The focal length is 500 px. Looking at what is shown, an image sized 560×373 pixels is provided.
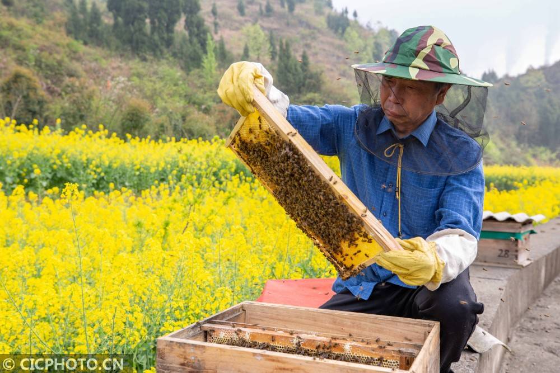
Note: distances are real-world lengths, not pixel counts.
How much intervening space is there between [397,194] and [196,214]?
1.95 meters

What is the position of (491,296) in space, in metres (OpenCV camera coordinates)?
(1.84, 0.95, 4.33)

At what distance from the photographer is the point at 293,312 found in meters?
2.37

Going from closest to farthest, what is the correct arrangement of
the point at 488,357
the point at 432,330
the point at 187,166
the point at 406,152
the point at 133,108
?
the point at 432,330 < the point at 406,152 < the point at 488,357 < the point at 187,166 < the point at 133,108

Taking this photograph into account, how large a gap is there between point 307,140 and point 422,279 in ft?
3.78

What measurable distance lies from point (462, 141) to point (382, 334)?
1.07m

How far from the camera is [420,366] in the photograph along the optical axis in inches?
65.4

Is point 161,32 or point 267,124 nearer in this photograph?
point 267,124

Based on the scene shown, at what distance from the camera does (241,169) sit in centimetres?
1302

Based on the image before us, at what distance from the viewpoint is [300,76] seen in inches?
1277

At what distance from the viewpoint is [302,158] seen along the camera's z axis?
7.01 ft

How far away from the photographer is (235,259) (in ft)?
12.6

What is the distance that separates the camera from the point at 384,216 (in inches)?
106

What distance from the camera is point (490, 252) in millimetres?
5805

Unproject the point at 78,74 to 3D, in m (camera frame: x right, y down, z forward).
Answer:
(-12.97, -7.22, 32.12)

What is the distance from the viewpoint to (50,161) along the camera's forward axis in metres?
9.82

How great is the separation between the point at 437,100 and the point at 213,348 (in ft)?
5.60

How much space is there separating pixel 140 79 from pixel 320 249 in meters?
38.0

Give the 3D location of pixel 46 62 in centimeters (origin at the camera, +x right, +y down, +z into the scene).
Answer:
(-1460, -773, 3112)

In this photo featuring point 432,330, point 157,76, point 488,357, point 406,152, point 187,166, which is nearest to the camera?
point 432,330

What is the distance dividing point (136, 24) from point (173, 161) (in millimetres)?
35996

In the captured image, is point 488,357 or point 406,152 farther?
point 488,357

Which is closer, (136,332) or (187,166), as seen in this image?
(136,332)
